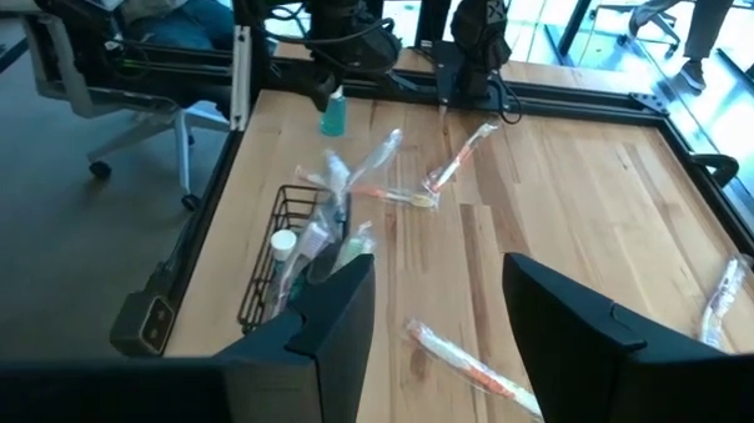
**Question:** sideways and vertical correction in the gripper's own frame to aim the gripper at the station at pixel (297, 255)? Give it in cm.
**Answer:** You'd move 9 centimetres to the left and 9 centimetres down.

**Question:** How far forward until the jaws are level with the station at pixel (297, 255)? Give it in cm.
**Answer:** 17 centimetres more.

